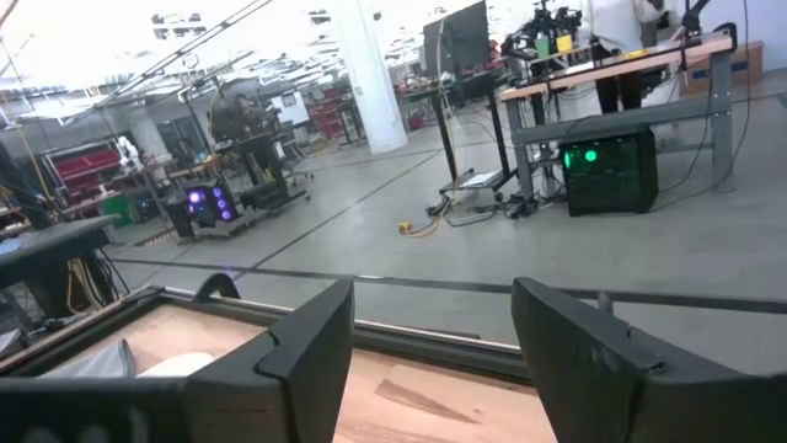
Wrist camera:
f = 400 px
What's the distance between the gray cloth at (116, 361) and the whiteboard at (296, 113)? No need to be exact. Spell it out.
two hundred seven inches
